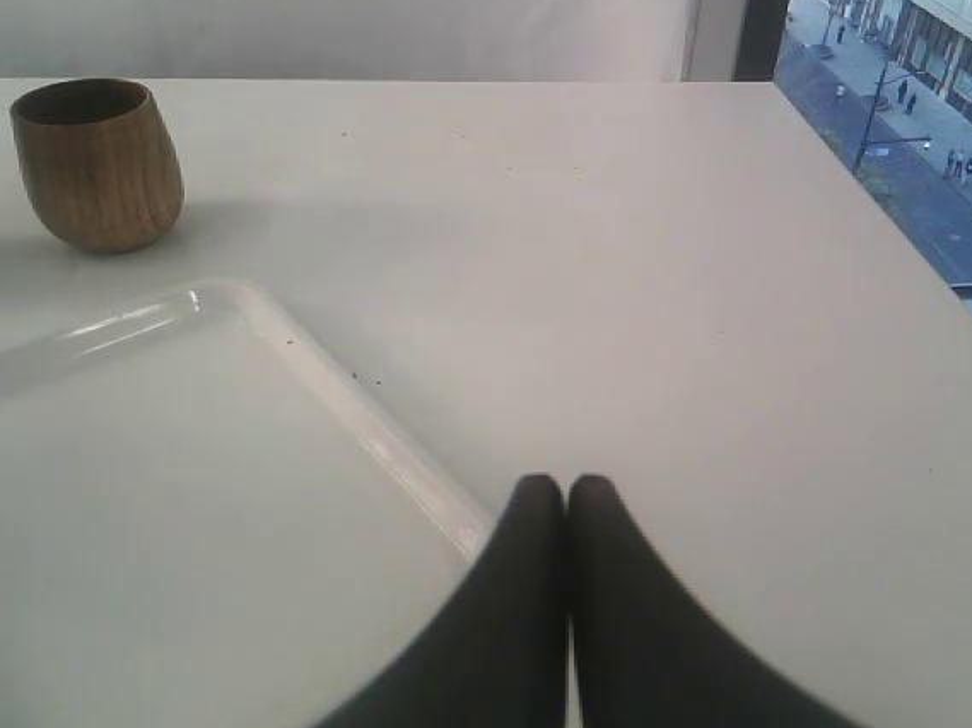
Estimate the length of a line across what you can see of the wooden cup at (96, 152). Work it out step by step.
Actual size ≈ 9.8 cm
Endpoints: (80, 81), (118, 251)
Size in pixels = √((118 - 80)² + (251 - 81)²) = 174 px
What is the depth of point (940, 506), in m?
0.325
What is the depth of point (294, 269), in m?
0.452
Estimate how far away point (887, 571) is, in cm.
29.8
